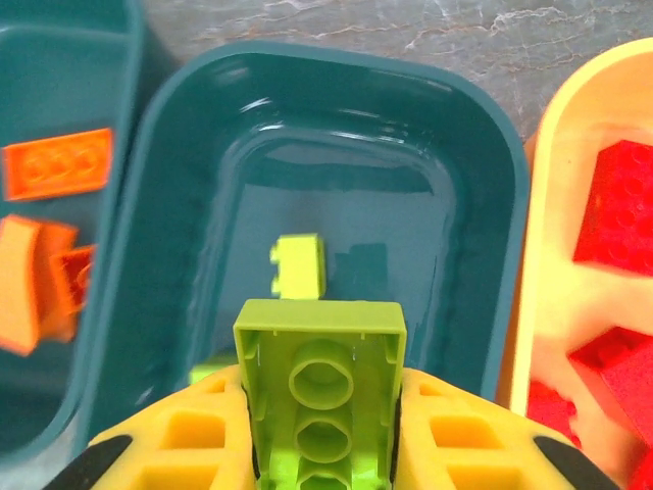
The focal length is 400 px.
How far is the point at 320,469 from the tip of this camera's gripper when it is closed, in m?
0.016

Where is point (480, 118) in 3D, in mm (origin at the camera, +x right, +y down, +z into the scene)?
(63, -51, 166)

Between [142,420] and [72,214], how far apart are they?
216 mm

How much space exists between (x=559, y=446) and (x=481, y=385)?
100mm

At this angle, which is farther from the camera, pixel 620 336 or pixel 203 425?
pixel 620 336

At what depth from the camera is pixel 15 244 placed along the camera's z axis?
8.15 inches

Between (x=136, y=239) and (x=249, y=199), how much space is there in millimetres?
72

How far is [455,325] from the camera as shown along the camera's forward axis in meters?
0.198

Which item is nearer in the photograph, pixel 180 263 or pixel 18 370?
pixel 180 263

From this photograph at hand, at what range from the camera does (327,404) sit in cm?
7.8

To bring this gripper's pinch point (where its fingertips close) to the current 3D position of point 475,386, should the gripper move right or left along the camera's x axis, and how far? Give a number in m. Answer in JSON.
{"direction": "right", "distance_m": 0.058}

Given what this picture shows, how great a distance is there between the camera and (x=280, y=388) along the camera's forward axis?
0.081m

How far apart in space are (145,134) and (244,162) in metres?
0.069

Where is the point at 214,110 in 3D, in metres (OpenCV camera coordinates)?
(-0.057, -0.065, 0.196)

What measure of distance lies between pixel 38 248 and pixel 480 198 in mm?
230

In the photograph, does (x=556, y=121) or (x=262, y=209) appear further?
(x=262, y=209)

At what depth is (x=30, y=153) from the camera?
8.97 inches

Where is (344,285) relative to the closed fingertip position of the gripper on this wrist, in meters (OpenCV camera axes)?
(0.007, -0.011, 0.131)

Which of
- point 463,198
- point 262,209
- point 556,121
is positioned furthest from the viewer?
point 262,209

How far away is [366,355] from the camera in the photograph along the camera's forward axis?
0.078 meters

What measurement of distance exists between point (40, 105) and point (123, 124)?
0.121 meters

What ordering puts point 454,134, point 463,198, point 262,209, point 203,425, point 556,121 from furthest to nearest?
1. point 262,209
2. point 463,198
3. point 454,134
4. point 556,121
5. point 203,425

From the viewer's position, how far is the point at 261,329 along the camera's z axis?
7.5 centimetres

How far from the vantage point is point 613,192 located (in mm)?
197

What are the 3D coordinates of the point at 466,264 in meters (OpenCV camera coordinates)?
(0.068, 0.012, 0.199)

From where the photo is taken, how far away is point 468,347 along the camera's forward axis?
176 mm

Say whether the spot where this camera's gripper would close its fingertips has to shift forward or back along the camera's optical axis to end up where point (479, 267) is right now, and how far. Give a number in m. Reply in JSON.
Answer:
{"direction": "forward", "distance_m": 0.090}
